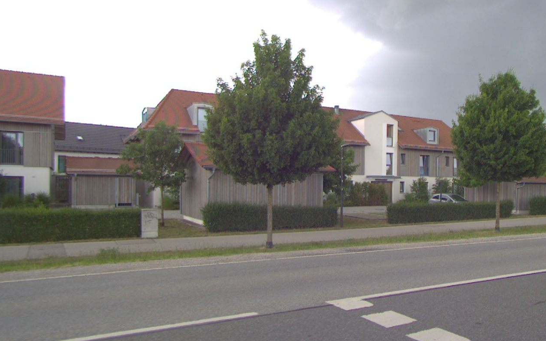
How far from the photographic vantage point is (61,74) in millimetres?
35937

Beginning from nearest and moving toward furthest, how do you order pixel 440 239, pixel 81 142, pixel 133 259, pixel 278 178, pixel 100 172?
pixel 133 259
pixel 440 239
pixel 278 178
pixel 100 172
pixel 81 142

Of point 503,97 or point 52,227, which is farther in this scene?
point 503,97

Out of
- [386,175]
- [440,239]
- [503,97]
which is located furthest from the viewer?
[386,175]

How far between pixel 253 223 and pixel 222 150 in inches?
306

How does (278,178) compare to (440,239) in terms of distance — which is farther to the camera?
(278,178)

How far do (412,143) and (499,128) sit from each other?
88.2 ft

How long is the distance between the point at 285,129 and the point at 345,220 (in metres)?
13.7

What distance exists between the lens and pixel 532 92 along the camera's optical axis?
1870 centimetres

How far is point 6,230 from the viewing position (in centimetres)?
1616

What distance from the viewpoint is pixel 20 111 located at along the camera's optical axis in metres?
30.1

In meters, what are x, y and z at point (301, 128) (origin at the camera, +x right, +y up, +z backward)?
(0.86, 1.18, -12.51)

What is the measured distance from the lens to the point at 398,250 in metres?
9.86

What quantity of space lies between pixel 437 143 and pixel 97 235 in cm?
3900

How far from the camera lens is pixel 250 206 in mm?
19998

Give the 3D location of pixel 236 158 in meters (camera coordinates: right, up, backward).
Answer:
(-1.12, 0.36, -13.35)

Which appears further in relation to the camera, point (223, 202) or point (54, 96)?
point (54, 96)

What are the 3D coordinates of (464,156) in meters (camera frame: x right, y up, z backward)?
(8.91, 0.62, -19.10)

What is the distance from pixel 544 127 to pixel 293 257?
1548cm

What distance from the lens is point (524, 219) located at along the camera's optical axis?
2377 cm

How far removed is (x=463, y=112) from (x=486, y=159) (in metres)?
2.40

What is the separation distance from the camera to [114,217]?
17589mm

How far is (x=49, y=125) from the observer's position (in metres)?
34.3
